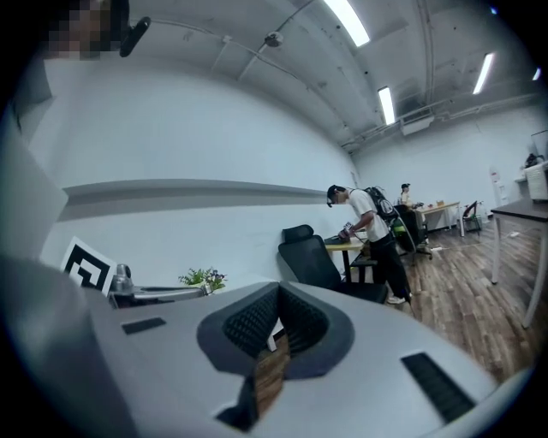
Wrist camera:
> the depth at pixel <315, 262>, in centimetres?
116.0
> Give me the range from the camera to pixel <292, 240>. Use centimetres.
125.0
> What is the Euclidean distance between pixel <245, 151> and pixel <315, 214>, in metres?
1.235
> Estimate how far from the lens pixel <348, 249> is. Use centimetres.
131.0
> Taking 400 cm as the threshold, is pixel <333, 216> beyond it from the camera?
No
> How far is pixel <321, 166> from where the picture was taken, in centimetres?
200.8
